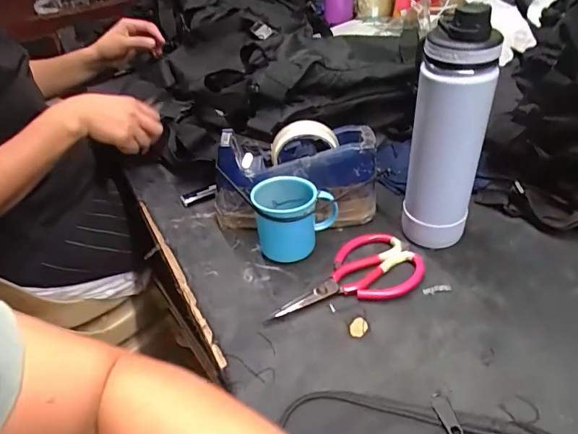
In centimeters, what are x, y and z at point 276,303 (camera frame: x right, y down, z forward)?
(-1.4, 9.5, 49.3)

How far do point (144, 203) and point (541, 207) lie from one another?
540 millimetres

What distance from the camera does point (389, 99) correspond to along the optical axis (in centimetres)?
69.3

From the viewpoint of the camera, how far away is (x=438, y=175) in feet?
1.637

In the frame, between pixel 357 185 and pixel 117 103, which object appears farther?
pixel 117 103

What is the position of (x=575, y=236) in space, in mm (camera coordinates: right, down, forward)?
(345, 23, 534)

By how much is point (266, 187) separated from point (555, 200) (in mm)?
371

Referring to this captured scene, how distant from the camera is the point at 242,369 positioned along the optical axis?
1.426 feet

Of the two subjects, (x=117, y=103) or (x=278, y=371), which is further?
(x=117, y=103)

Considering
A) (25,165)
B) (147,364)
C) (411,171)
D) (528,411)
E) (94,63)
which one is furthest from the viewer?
(94,63)

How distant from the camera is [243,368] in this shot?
43.5 centimetres

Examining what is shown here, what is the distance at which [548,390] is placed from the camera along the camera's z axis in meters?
0.401

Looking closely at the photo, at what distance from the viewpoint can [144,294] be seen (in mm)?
882

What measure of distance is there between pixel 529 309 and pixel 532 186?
0.627ft

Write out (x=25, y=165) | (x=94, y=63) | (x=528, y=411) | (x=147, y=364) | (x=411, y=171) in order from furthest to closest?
1. (x=94, y=63)
2. (x=25, y=165)
3. (x=411, y=171)
4. (x=528, y=411)
5. (x=147, y=364)

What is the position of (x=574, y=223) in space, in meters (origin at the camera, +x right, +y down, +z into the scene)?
(0.342, 0.008, 0.532)

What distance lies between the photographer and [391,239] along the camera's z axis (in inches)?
21.49

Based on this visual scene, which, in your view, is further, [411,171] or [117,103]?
[117,103]

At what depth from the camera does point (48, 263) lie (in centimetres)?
71.2

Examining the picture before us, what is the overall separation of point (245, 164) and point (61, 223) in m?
0.344

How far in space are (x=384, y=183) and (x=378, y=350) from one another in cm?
27.0

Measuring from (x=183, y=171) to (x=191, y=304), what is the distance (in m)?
0.247

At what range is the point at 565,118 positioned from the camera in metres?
0.532
